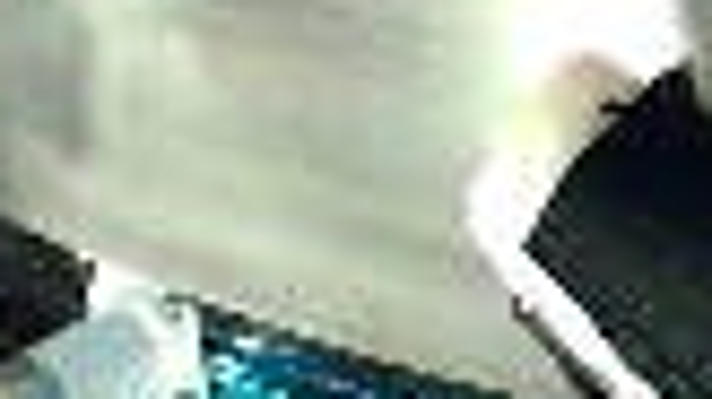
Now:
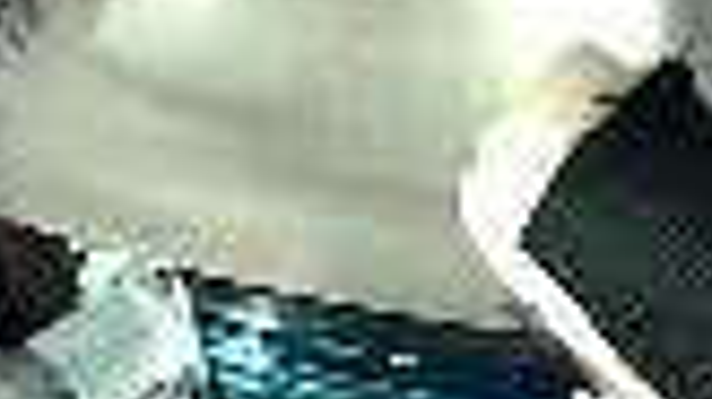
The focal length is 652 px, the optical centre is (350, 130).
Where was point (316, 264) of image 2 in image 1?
[327, 306]
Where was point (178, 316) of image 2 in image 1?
[184, 339]
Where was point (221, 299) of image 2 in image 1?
[228, 330]
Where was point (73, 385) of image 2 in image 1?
out of view
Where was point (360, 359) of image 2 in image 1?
out of view
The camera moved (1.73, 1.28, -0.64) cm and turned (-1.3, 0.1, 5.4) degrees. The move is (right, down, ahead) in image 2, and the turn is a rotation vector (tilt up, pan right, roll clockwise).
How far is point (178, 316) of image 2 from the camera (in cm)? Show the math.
Same point in image 1: (184, 339)
Lens distortion: too large to triangulate
Depth by eye ≈ 54.5 cm
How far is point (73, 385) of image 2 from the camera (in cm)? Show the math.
Same point in image 1: out of view, so can't triangulate
Depth by eye ≈ 46.1 cm
